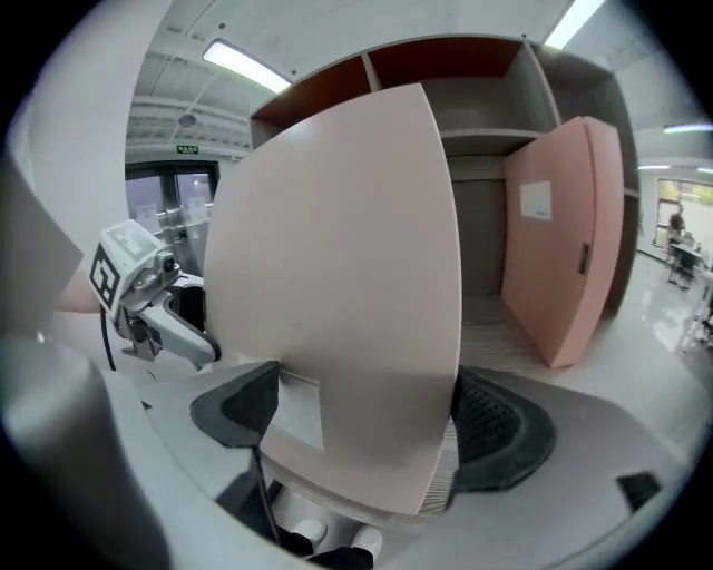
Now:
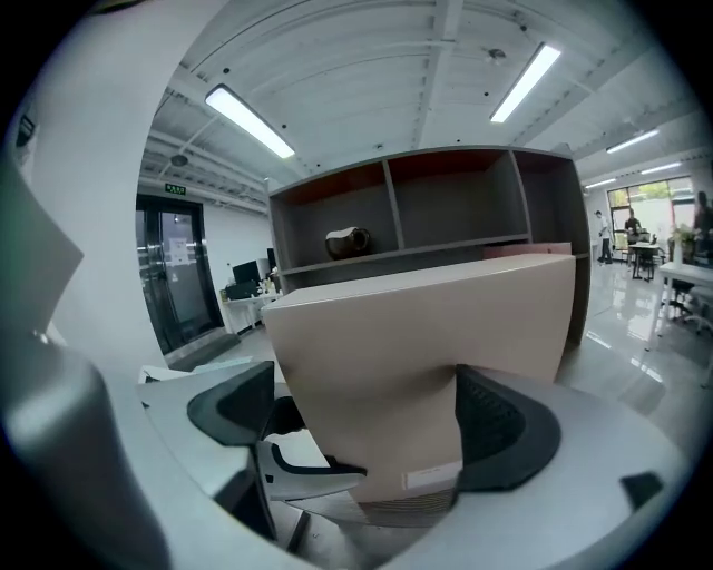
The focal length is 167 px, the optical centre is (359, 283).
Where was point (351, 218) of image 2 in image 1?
hidden
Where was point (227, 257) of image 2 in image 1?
hidden
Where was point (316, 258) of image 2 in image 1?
hidden
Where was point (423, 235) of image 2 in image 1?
hidden
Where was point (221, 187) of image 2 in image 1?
[235, 142]
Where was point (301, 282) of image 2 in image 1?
hidden
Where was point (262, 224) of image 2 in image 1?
hidden
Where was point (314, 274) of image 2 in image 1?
hidden
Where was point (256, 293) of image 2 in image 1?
hidden
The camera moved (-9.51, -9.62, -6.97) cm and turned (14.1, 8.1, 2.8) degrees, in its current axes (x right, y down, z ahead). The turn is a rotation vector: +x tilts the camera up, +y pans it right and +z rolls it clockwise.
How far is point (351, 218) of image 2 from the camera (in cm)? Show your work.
Match in image 1: hidden, so can't triangulate
Estimated depth: about 48.0 cm
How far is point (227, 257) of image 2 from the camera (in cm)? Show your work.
Match in image 1: hidden, so can't triangulate
Estimated depth: about 289.4 cm
